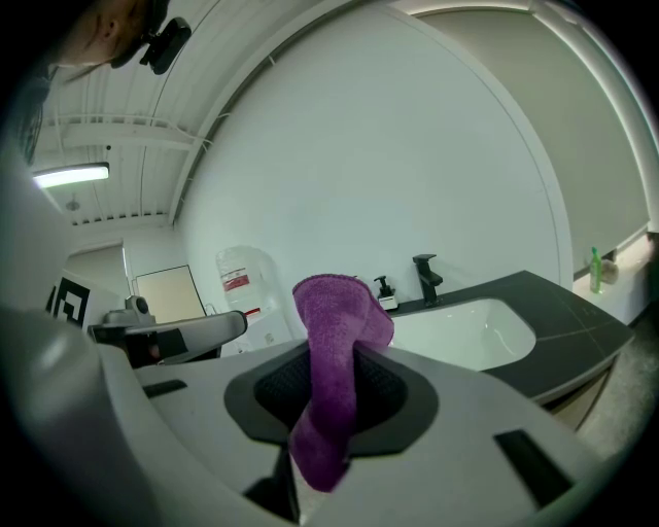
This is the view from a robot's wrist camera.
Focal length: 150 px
(1) camera to the purple cloth near (332, 384) distance pls
Solution: It's about 74 mm away.
(2) Along the viewing direction, how far away is the surface at (434, 235)?
Solution: I'd say 538 mm.
(3) Which is farther from the spot the photo was taken from, the surface at (193, 259) or the surface at (276, 232)?
Solution: My answer is the surface at (193, 259).
(4) Distance of the surface at (334, 180) from camera < 1700 mm? Return a boolean.
Solution: true
(5) The surface at (233, 274) is how far from the camera?
Solution: That's 873 mm.
(6) how far the purple cloth near (332, 384) from the surface at (434, 235)
Solution: Somewhere around 637 mm.
